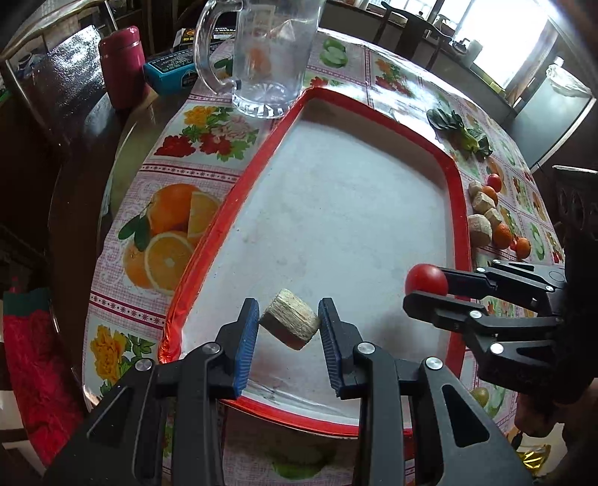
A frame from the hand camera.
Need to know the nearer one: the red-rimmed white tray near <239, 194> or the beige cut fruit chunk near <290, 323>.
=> The beige cut fruit chunk is in front.
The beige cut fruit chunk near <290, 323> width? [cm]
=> About 2.6 cm.
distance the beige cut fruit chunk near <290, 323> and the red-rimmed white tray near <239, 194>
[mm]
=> approx 93 mm
